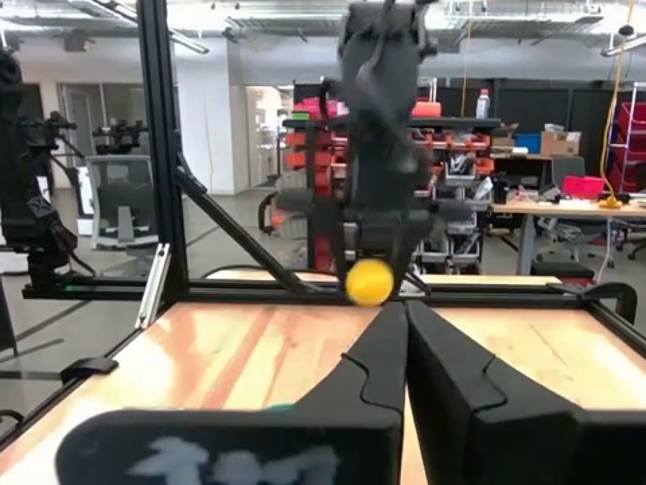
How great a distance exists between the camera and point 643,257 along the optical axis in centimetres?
368.8

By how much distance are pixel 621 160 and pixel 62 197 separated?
15.943 feet

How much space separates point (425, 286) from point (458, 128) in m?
1.591

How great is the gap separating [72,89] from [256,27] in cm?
204.4

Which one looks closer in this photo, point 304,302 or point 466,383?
point 466,383

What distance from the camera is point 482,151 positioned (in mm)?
2176

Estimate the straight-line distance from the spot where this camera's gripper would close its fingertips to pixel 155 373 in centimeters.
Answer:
52.4

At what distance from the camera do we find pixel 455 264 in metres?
2.304

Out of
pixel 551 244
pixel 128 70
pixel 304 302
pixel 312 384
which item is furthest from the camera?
pixel 128 70

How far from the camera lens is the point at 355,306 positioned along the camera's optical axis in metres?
0.756

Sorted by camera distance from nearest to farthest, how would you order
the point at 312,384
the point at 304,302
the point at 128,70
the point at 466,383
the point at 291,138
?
the point at 466,383, the point at 312,384, the point at 304,302, the point at 291,138, the point at 128,70

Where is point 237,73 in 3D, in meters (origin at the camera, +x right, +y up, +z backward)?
(-0.942, 1.884, -4.946)

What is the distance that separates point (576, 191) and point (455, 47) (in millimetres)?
2663

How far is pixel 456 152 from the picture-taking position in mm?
2156

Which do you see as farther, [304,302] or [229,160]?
[229,160]

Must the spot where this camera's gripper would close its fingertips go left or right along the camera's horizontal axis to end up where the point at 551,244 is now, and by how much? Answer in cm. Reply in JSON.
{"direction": "right", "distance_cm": 186.6}

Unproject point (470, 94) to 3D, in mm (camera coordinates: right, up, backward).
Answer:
(1243, 1239, -3564)

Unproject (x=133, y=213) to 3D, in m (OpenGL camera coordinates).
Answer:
(-1.339, 0.205, -3.213)

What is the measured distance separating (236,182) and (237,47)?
1.479 m

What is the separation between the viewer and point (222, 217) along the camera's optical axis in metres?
0.749

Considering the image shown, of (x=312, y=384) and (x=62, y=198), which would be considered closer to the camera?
(x=312, y=384)

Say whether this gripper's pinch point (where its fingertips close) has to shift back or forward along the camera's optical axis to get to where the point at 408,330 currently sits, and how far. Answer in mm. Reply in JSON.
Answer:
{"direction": "back", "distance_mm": 23}

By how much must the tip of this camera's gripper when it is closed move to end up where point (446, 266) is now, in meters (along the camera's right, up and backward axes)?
(0.651, -0.109, -2.205)

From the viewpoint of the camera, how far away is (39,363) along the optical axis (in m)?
2.249

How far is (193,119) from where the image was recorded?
5.040 meters

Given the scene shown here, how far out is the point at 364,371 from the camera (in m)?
0.067

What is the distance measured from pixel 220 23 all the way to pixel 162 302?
4.807m
